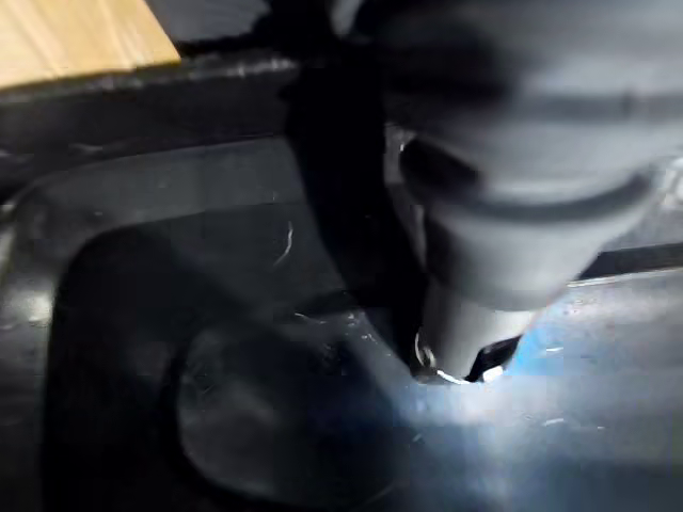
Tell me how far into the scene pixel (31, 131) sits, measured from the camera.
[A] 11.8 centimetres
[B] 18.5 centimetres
A

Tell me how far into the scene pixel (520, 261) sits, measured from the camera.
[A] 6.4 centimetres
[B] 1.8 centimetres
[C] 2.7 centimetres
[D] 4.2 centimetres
A

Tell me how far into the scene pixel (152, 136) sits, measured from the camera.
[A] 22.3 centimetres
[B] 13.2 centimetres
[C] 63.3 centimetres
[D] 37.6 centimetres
B

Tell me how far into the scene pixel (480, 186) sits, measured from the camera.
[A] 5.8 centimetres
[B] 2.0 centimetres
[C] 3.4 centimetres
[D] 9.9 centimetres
A

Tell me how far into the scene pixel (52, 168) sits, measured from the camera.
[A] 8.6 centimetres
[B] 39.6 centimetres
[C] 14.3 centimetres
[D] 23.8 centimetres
C

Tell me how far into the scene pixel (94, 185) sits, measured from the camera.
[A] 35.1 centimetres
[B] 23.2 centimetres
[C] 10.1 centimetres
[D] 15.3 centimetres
D

